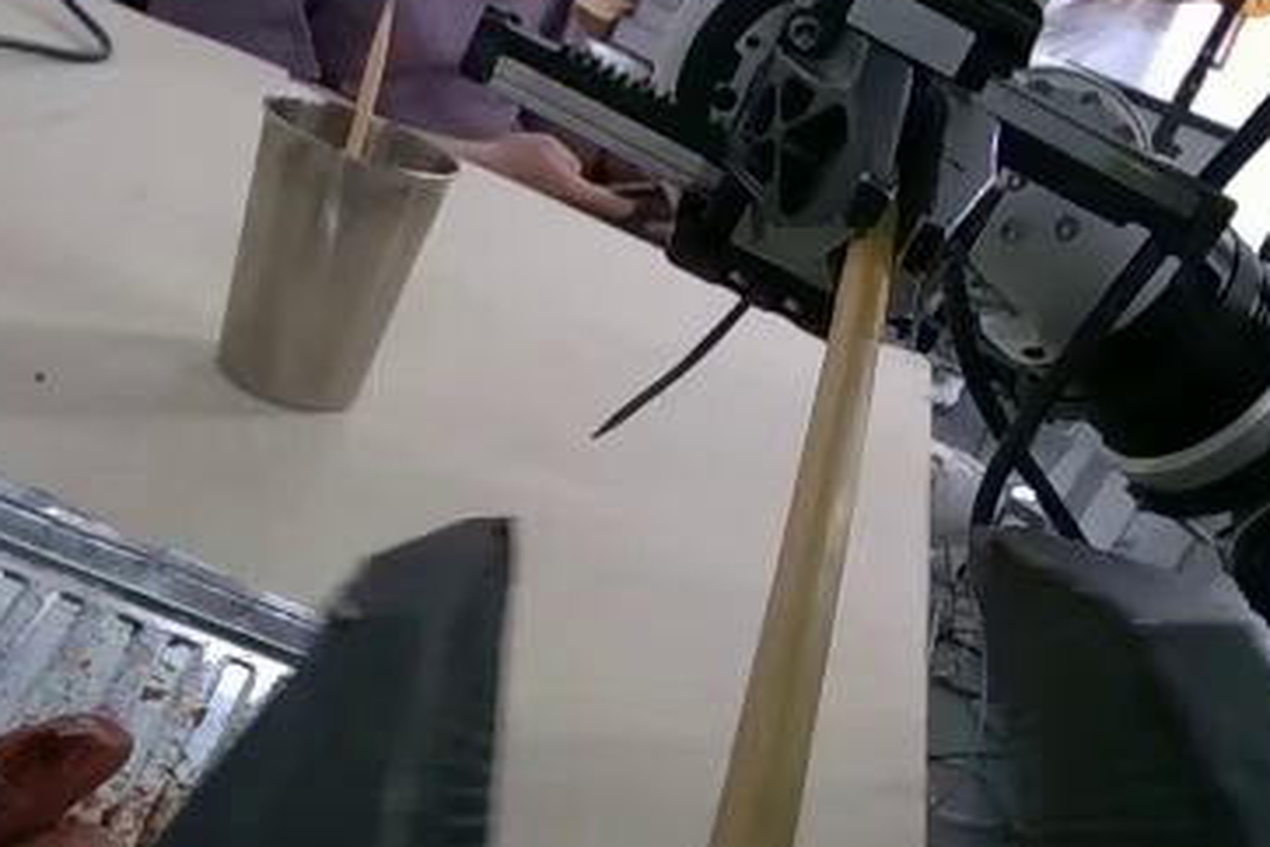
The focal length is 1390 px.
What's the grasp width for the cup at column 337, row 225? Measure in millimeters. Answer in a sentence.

The cup at column 337, row 225 measures 51 millimeters across.

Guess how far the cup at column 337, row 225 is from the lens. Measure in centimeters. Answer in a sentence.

The distance from the camera to the cup at column 337, row 225 is 42.5 centimeters.

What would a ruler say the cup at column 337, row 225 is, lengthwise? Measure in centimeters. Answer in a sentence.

The actual length of the cup at column 337, row 225 is close to 8.0 centimeters.

